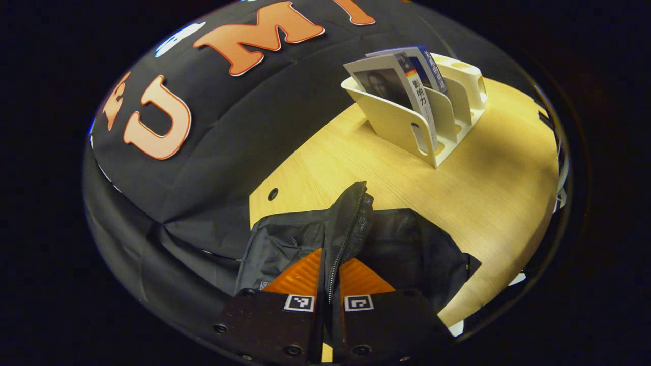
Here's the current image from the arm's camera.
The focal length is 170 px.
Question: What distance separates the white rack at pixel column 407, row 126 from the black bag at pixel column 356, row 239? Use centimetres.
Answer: 24.6 centimetres

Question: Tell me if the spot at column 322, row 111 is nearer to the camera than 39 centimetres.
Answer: nope

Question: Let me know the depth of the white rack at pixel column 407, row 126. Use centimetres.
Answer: 25.1 centimetres

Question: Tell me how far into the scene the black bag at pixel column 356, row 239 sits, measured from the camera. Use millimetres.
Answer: 135 millimetres

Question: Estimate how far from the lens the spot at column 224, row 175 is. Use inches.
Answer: 22.9 inches

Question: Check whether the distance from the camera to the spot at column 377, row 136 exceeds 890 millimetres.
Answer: nope

